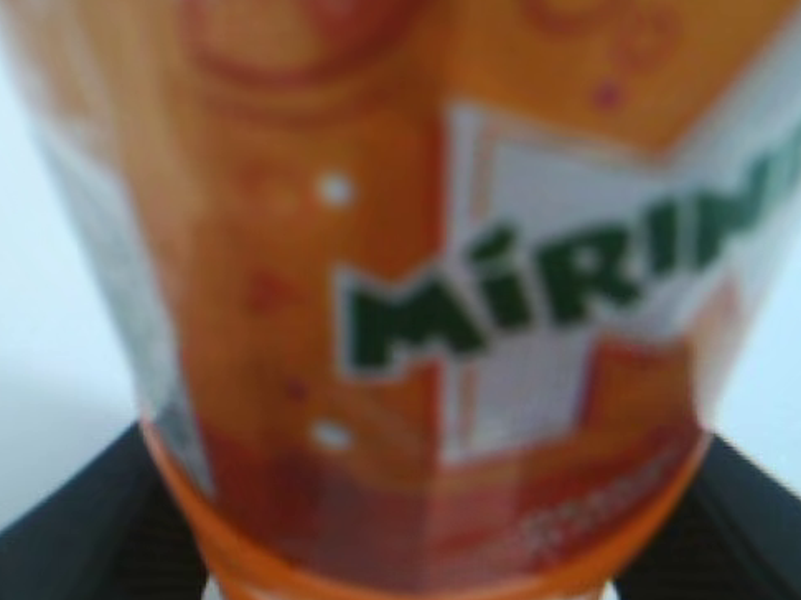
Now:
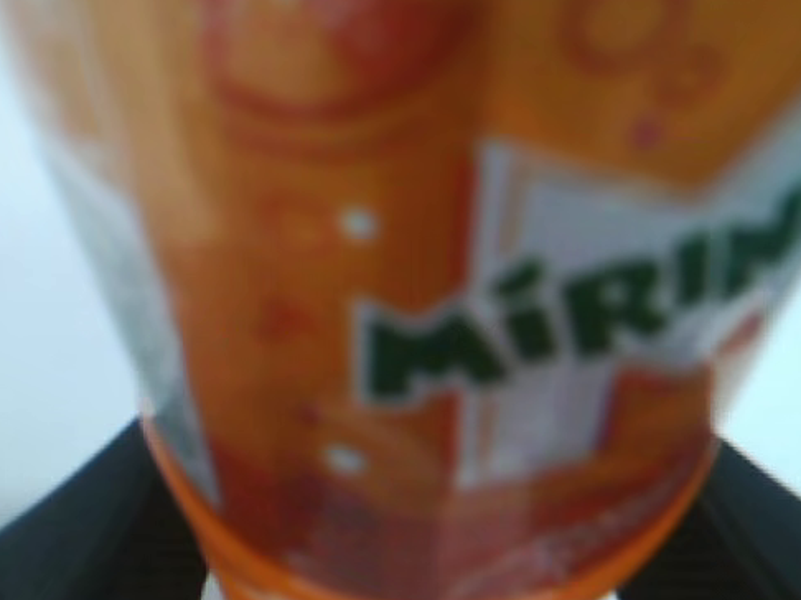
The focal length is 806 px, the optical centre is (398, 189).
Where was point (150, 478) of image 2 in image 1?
on the gripper
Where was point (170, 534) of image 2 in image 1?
on the gripper
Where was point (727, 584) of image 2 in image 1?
on the gripper
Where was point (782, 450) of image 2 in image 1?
out of view
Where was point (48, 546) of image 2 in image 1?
on the gripper
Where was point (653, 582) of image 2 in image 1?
on the gripper
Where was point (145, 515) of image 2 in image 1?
on the gripper
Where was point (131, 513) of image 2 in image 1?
on the gripper
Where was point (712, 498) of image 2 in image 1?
on the gripper
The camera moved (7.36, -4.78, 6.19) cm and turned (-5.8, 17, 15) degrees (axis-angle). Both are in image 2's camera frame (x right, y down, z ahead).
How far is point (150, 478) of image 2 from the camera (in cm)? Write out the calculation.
Same point in image 1: it moves with the camera, so can't triangulate
Depth by eye ≈ 8.5 cm
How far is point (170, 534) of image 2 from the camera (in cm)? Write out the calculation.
Same point in image 1: it moves with the camera, so can't triangulate
Depth by eye ≈ 7.7 cm
